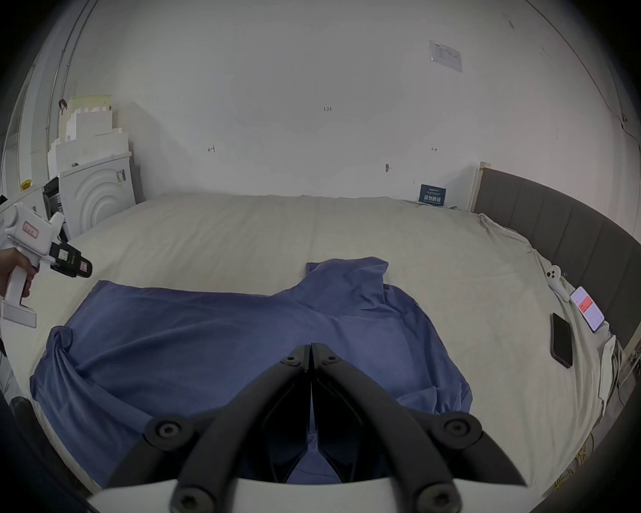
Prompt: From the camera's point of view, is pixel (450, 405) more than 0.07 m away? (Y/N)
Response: Y

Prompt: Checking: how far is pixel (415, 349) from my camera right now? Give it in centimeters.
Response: The depth is 23.4 cm.

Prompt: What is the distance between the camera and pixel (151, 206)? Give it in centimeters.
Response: The depth is 76.5 cm.

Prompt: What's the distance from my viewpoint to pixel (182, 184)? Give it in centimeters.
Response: Estimated at 101.7 cm.

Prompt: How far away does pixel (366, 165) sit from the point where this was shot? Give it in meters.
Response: Depth: 0.990 m.

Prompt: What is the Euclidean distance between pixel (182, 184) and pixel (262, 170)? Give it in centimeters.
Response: Best guess: 54.7 cm.

